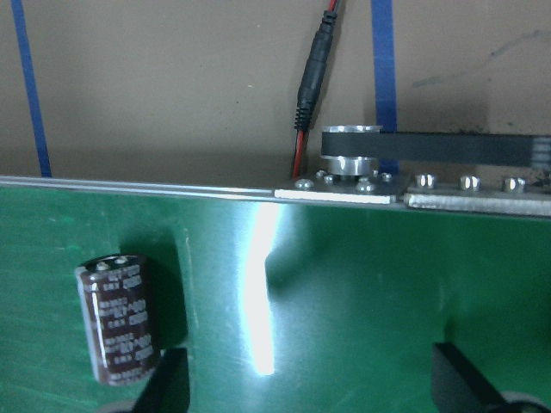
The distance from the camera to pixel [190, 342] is 18.7 cm.
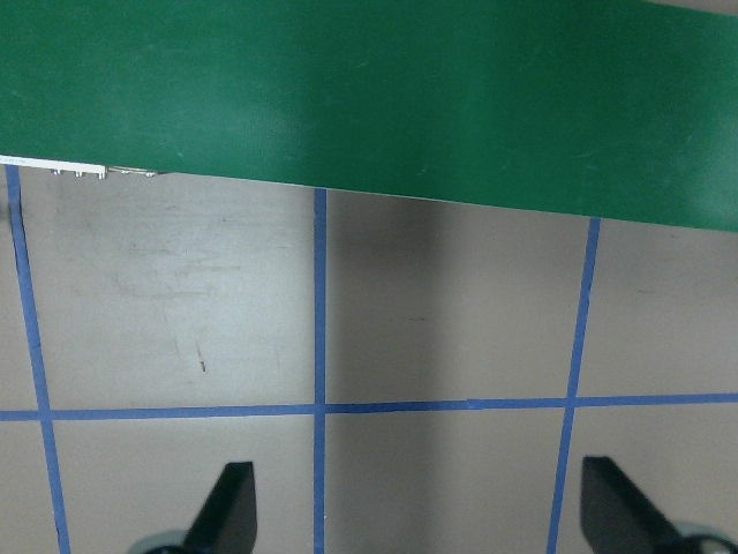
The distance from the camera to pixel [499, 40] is 36.4 cm.
